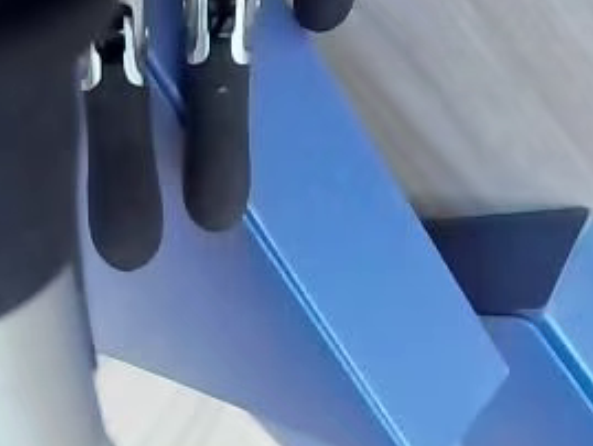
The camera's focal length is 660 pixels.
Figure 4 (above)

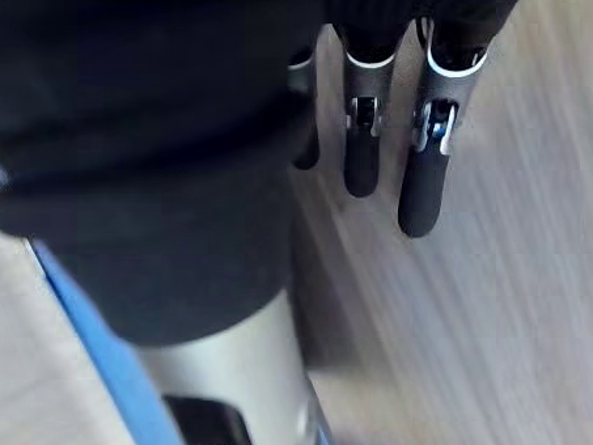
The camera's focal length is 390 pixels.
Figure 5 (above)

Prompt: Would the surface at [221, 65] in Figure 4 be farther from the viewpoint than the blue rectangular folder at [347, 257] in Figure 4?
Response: no

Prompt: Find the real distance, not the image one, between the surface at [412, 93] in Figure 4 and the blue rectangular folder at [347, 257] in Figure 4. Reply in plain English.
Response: I get 5.1 cm.

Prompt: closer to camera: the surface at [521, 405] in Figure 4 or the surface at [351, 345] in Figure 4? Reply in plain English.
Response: Should be the surface at [351, 345] in Figure 4.

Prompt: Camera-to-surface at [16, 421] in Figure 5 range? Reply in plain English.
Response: Around 26.7 cm.

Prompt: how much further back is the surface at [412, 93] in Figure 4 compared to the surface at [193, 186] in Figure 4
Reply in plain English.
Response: Around 5.1 cm, I think.

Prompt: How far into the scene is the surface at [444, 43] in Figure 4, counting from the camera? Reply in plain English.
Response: Its depth is about 16.1 cm.

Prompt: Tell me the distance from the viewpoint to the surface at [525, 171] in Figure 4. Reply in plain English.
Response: Somewhere near 18.0 cm.

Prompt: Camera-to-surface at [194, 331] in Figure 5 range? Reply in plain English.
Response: That's 6.3 cm.

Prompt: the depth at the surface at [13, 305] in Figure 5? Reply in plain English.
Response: 27.9 cm.

